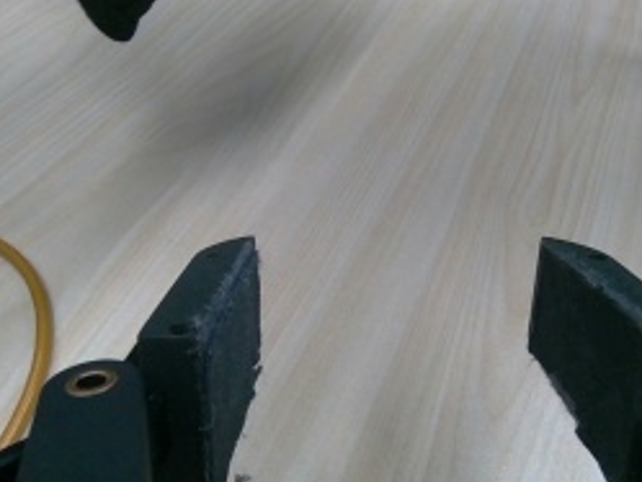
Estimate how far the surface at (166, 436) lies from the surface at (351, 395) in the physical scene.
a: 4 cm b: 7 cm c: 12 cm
c
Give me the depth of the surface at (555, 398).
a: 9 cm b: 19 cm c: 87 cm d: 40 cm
b
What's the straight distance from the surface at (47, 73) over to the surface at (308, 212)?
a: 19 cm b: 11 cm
a
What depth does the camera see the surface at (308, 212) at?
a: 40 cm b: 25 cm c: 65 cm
b
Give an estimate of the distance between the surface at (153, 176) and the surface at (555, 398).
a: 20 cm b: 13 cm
a
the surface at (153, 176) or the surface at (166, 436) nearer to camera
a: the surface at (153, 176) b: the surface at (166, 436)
b
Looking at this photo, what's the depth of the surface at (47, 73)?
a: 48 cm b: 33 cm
b
